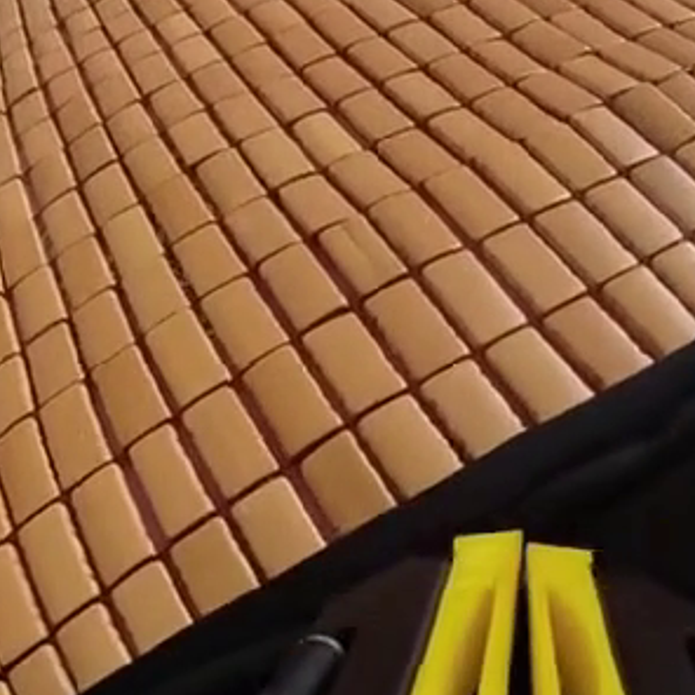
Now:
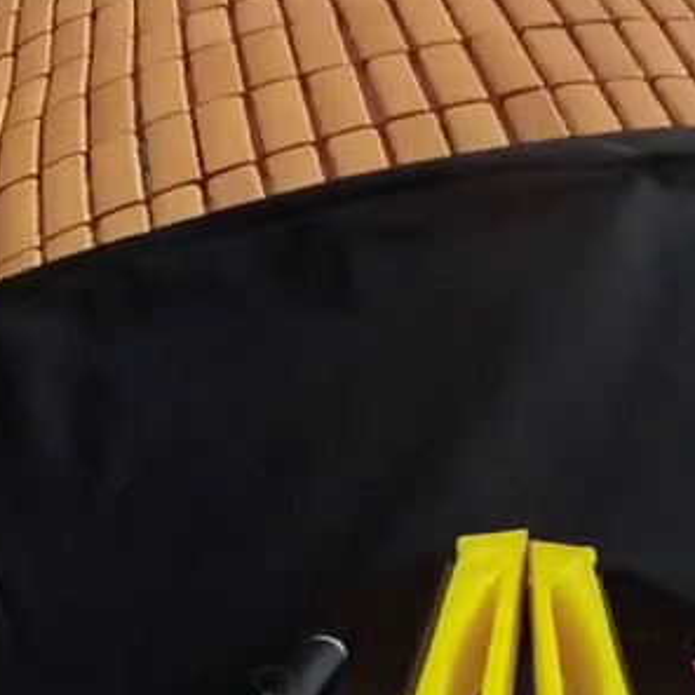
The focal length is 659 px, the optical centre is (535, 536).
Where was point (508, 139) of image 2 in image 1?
[315, 528]
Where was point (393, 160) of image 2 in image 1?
[189, 604]
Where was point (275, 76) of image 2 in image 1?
[36, 502]
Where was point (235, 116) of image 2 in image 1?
[10, 575]
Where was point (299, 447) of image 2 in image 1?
out of view
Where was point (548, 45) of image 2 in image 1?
[336, 348]
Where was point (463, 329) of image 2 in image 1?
out of view
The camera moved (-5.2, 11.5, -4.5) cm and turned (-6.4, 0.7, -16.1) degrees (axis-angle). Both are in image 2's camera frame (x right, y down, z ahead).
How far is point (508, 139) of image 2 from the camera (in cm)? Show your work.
Match in image 1: (315, 528)
Lens distortion: too large to triangulate
Depth ≈ 23.6 cm
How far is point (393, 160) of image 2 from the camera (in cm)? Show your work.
Match in image 1: (189, 604)
Lens distortion: too large to triangulate
Depth ≈ 22.9 cm
